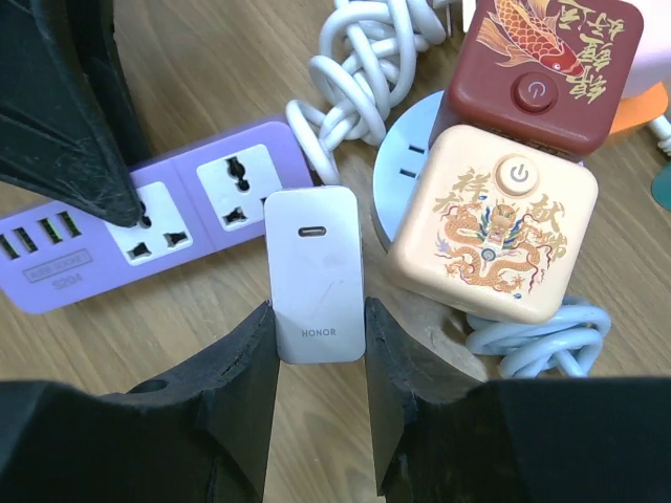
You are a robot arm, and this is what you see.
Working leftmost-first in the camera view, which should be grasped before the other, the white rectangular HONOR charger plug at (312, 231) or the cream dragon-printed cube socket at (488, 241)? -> the white rectangular HONOR charger plug
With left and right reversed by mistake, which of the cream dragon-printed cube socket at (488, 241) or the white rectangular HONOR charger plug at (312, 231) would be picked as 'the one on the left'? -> the cream dragon-printed cube socket
